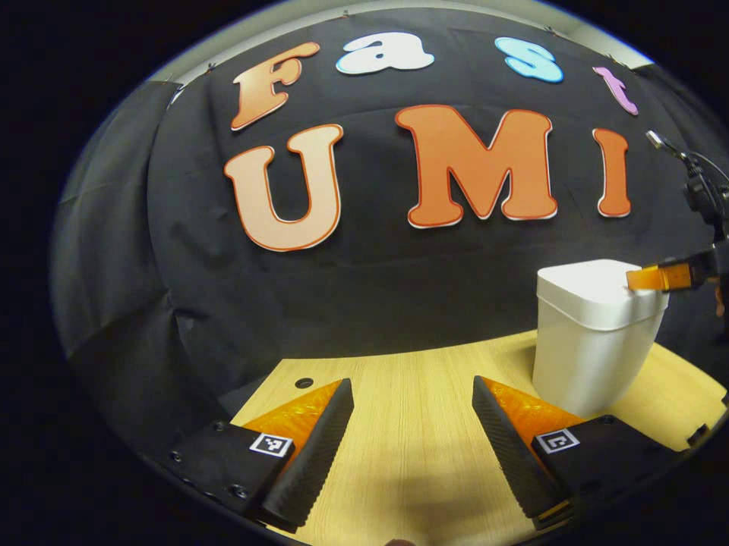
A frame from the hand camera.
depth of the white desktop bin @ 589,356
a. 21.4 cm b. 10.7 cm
a
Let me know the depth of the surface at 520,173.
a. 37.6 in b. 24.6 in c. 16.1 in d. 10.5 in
c
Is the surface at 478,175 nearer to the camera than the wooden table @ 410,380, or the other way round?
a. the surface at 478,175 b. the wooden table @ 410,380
a
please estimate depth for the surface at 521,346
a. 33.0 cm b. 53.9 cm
b
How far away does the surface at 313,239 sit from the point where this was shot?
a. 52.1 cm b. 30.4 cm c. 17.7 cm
a
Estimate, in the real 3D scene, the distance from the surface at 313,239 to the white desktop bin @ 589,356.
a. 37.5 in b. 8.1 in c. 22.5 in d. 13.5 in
c
